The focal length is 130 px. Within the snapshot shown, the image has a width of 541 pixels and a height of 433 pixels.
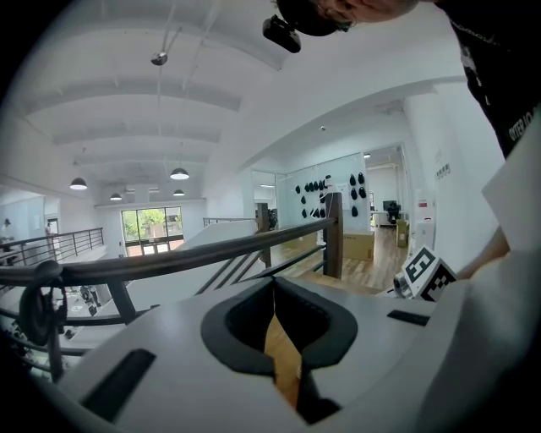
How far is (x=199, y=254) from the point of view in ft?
1.450

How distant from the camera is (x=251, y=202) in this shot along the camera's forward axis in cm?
335.2

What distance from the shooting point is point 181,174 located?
2861 mm

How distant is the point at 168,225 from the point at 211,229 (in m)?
5.263

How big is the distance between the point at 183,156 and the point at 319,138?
15.537 ft

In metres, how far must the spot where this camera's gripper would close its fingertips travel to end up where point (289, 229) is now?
0.670

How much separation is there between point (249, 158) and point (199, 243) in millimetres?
1733

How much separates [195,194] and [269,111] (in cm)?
538.1

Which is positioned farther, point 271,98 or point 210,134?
point 210,134

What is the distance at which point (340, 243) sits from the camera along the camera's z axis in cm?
127.7

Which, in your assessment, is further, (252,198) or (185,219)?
(185,219)

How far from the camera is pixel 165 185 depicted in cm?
463.2

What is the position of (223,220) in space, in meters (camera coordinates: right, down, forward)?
(-1.595, 0.162, 4.099)

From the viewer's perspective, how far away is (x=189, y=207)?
5545mm

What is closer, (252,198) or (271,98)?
(271,98)

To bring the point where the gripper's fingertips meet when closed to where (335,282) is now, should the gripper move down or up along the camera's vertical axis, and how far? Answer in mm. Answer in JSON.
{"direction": "down", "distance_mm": 295}

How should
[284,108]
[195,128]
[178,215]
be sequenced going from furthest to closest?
[178,215]
[195,128]
[284,108]

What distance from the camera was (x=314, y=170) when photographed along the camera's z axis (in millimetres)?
3411

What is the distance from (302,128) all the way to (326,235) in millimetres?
1313

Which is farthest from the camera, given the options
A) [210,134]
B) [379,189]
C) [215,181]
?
[379,189]

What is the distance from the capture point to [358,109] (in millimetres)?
949

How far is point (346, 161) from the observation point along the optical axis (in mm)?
2712

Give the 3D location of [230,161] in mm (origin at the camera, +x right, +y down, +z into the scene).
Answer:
(-1030, -1341, 2981)

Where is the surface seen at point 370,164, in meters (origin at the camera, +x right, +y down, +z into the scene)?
(4.371, -2.252, 4.590)

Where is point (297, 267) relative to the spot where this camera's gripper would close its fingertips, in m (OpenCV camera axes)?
(0.497, 0.947, 2.205)

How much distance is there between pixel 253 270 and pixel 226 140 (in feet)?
10.773

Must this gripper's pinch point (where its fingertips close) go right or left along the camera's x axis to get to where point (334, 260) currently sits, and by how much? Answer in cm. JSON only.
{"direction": "right", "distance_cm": 67.4}
